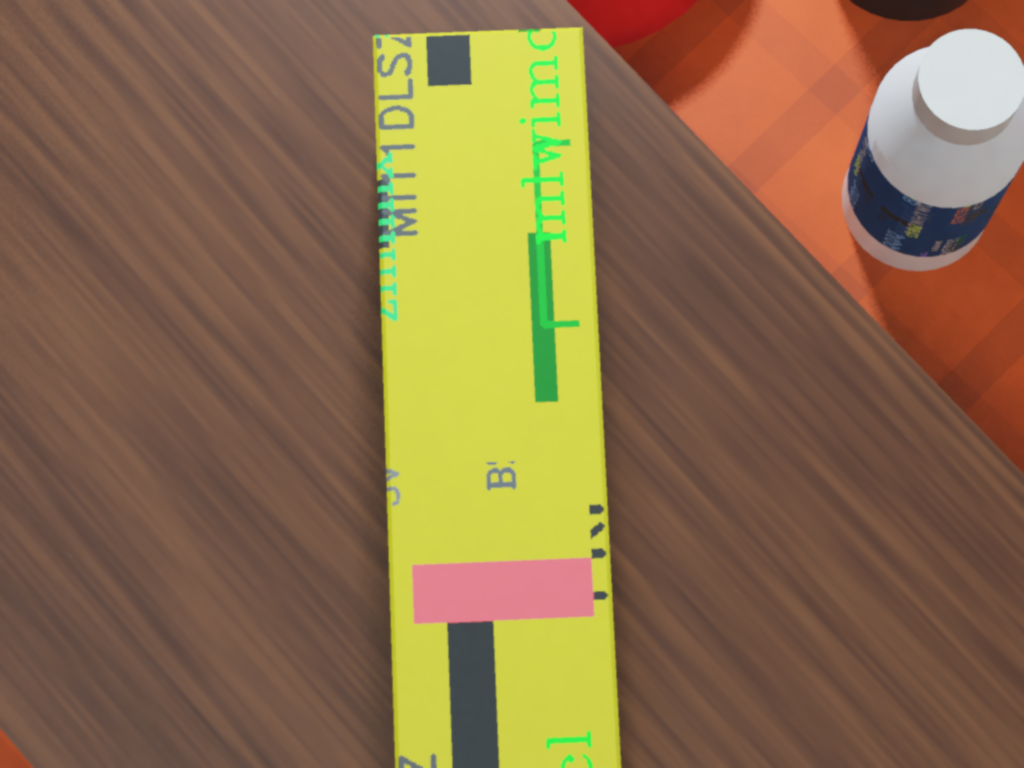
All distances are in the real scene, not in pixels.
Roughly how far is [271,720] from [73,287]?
4.12 inches

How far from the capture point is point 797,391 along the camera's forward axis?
0.570m

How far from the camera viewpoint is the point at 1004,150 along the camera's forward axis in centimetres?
75.8

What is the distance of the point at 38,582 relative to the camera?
56.0 cm

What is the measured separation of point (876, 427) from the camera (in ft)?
1.865

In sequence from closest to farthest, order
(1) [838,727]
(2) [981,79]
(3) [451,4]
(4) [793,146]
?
(1) [838,727] < (3) [451,4] < (2) [981,79] < (4) [793,146]

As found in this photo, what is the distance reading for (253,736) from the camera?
552mm

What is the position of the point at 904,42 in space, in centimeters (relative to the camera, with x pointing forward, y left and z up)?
(85.7, -12.7, 11.1)

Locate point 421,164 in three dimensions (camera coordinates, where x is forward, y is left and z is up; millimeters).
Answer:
(542, 19, 45)

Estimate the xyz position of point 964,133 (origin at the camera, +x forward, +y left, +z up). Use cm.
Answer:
(74.0, -12.7, 7.0)

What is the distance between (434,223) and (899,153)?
0.855ft

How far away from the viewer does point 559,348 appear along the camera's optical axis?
533 millimetres

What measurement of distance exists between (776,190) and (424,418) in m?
0.339

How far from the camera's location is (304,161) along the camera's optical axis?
584mm

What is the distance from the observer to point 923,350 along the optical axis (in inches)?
32.72

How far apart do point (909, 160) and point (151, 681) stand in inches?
12.17

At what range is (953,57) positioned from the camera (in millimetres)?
742

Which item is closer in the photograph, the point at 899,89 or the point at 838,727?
the point at 838,727

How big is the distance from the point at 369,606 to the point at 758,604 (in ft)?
0.270

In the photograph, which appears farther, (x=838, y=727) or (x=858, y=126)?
(x=858, y=126)

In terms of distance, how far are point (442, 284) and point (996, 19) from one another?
379 millimetres

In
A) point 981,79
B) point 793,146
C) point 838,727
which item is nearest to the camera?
point 838,727
